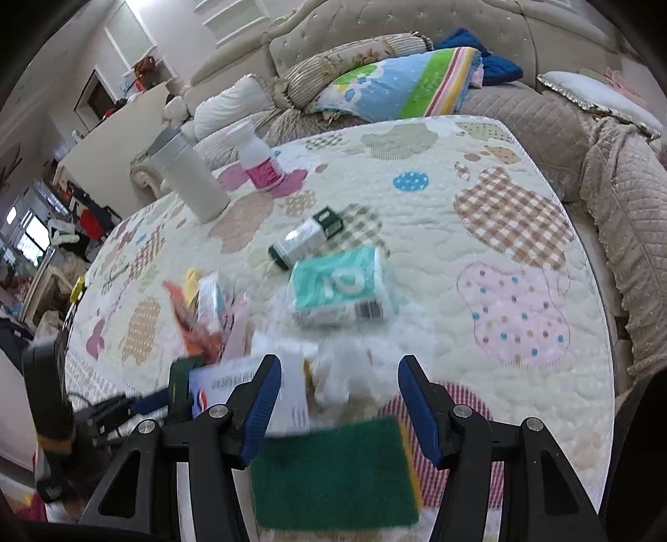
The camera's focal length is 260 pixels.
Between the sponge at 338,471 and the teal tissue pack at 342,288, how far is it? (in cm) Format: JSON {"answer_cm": 12}
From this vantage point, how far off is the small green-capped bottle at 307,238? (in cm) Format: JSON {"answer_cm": 23}
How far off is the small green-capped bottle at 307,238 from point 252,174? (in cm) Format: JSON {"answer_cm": 18}
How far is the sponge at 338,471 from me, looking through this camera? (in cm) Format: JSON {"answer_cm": 12}
